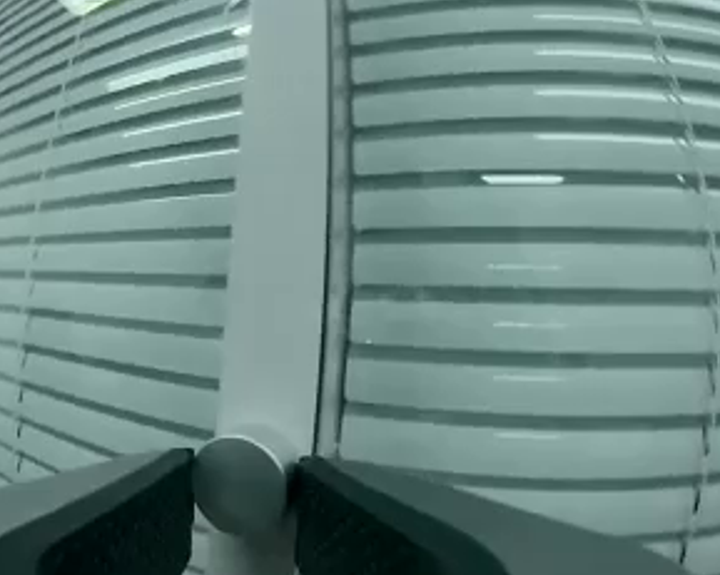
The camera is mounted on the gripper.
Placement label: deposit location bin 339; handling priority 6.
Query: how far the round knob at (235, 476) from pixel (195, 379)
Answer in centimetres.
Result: About 6.3 cm
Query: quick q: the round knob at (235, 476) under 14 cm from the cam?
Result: Yes
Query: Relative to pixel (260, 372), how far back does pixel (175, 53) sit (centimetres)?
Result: About 5.8 cm
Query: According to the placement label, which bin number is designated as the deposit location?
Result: The designated deposit location is bin 339.
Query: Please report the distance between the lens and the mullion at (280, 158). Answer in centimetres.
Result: About 11.8 cm
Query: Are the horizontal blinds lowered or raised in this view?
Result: The blinds are lowered.
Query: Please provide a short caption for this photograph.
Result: Gripper at a window with blinds
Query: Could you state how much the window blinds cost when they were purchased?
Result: The purchase price of the blinds cannot be determined from the photograph.
